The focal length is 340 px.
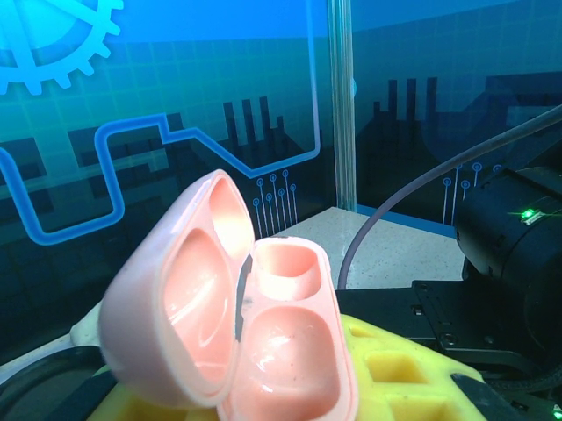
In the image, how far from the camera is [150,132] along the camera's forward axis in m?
0.552

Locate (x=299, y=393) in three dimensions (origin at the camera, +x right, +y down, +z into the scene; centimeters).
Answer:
(0.3, 3.0, 5.6)

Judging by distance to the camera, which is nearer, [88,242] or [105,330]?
[105,330]

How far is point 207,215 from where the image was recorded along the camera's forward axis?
0.070m

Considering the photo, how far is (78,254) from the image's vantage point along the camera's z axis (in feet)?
1.689

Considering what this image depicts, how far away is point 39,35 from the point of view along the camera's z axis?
433 mm

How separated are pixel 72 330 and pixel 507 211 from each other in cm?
54.0

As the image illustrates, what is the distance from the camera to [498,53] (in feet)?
1.897

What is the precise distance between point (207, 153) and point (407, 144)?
0.435 meters

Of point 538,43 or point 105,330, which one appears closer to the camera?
point 105,330

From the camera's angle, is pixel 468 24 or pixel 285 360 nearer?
pixel 285 360

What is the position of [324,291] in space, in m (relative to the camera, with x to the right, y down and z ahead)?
(0.009, 0.017, 0.071)

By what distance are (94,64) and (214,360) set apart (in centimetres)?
54.7

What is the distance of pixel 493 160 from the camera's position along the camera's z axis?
2.079 ft

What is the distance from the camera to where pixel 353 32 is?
0.760 metres

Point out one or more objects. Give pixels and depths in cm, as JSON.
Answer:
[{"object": "charging case", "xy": [290, 351], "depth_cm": 6.2}]

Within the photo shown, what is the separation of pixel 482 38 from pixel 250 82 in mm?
419

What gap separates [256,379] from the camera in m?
0.057
